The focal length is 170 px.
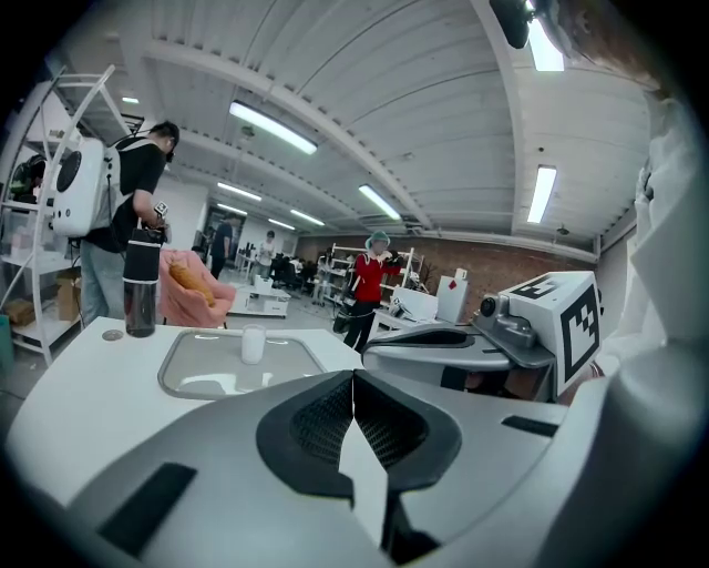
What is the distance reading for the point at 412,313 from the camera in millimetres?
1391

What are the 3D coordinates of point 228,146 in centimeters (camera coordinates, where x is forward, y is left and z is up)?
(221.3, 244.0, 262.1)

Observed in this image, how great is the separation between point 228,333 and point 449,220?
4.325 m

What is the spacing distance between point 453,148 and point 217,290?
10.653 ft

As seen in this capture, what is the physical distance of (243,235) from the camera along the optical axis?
4976 mm

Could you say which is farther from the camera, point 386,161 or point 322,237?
point 322,237

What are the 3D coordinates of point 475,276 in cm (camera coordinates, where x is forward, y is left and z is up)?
(312.9, -258.2, 12.6)

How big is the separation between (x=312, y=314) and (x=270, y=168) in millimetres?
3275

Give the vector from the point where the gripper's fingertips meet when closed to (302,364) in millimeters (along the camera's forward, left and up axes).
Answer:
(309, 151, -171)

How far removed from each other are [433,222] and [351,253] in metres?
2.420

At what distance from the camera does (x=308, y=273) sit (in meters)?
4.669

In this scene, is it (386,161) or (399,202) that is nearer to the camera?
(386,161)

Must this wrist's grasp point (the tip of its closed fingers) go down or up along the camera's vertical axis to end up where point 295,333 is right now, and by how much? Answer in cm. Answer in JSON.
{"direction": "down", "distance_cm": 14.3}

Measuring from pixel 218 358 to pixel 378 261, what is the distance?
4.658 ft

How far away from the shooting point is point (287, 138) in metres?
1.645

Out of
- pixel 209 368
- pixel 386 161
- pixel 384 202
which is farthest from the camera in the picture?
pixel 384 202

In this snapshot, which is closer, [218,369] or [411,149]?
[218,369]

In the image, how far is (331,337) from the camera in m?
0.683

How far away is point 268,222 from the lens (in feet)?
16.149

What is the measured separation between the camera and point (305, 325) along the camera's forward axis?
109.58 inches

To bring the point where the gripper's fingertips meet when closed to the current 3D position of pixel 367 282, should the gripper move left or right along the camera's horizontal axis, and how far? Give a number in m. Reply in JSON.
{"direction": "right", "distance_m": 0.106}

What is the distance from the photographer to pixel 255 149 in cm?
238.7

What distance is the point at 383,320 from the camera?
1469 millimetres

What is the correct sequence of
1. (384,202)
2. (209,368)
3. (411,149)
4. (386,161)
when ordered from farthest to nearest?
(384,202) > (386,161) > (411,149) > (209,368)

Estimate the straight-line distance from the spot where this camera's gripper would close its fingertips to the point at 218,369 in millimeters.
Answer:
369

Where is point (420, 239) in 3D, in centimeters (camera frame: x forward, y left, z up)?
(409.6, -168.8, 113.2)

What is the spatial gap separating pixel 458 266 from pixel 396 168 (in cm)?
246.3
